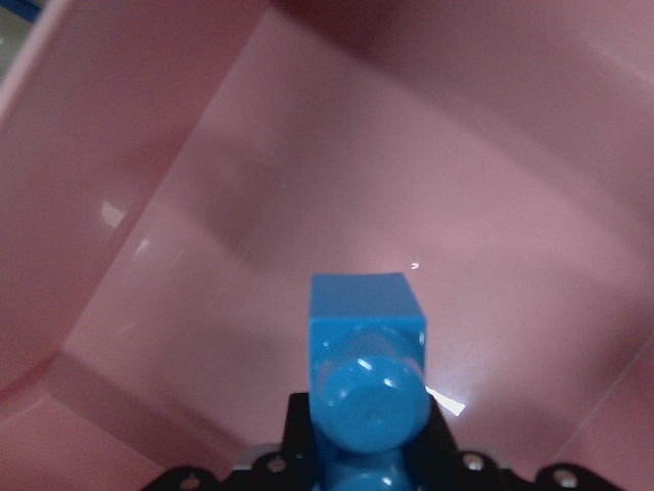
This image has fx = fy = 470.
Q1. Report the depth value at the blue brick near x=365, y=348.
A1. 12.9 cm

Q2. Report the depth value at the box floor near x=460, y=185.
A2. 20.5 cm

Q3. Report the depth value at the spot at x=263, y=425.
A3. 22.4 cm

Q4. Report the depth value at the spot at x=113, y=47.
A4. 12.9 cm

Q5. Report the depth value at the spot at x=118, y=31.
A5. 12.5 cm

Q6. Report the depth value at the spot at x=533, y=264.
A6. 21.0 cm

